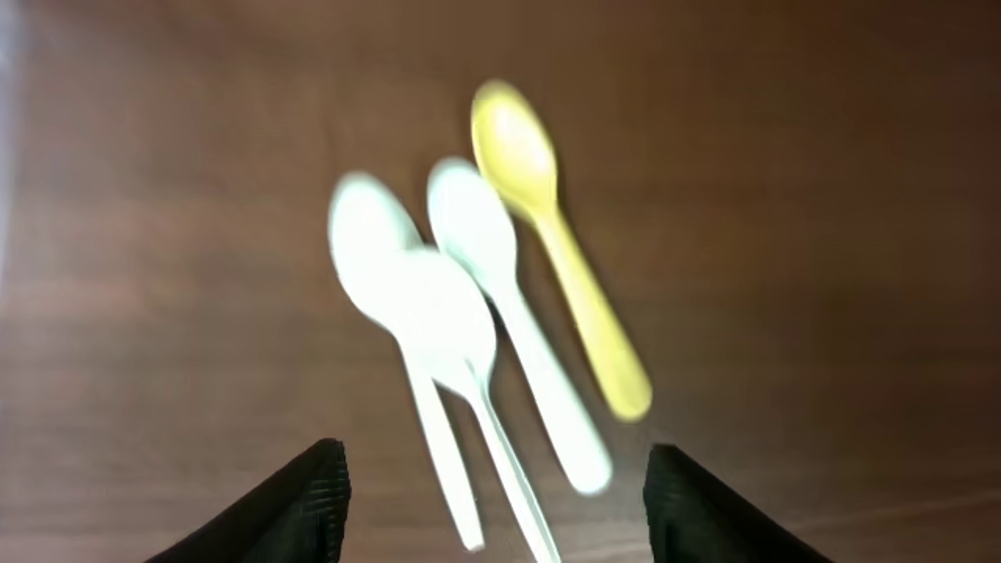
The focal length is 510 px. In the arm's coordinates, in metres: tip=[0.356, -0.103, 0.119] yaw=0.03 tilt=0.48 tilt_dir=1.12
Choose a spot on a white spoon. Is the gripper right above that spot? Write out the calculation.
White spoon: pixel (471, 221)
Where the gripper would land: (426, 359)
Offset right in the picture ≈ 0.019 m
Offset up in the picture ≈ 0.059 m
Picture right, in the arm's axes = (cos(yaw), sin(yaw)) = (cos(0.03), sin(0.03)) = (1.000, 0.030)
Picture up, in the arm's axes = (-sin(yaw), cos(yaw)) = (-0.030, 1.000)
Move = offset right · picture right + offset up · picture up = 0.019 · (1.000, 0.030) + 0.059 · (-0.030, 1.000) = (0.017, 0.060) m
Target = tip + move = (0.356, -0.103) + (0.017, 0.060) = (0.373, -0.043) m
Distance to move = √(0.017² + 0.060²) = 0.062 m
Lined up (within 0.02 m)? 0.062 ≥ 0.02, so no
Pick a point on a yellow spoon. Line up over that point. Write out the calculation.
Yellow spoon: pixel (516, 158)
Where the gripper would land: (426, 359)
Offset right in the picture ≈ 0.040 m
Offset up in the picture ≈ 0.088 m
Picture right, in the arm's axes = (cos(yaw), sin(yaw)) = (cos(0.03), sin(0.03)) = (1.000, 0.030)
Picture up, in the arm's axes = (-sin(yaw), cos(yaw)) = (-0.030, 1.000)
Move = offset right · picture right + offset up · picture up = 0.040 · (1.000, 0.030) + 0.088 · (-0.030, 1.000) = (0.037, 0.089) m
Target = tip + move = (0.356, -0.103) + (0.037, 0.089) = (0.393, -0.014) m
Distance to move = √(0.037² + 0.089²) = 0.096 m
Lined up to begin with (within 0.02 m)? 0.096 ≥ 0.02, so no
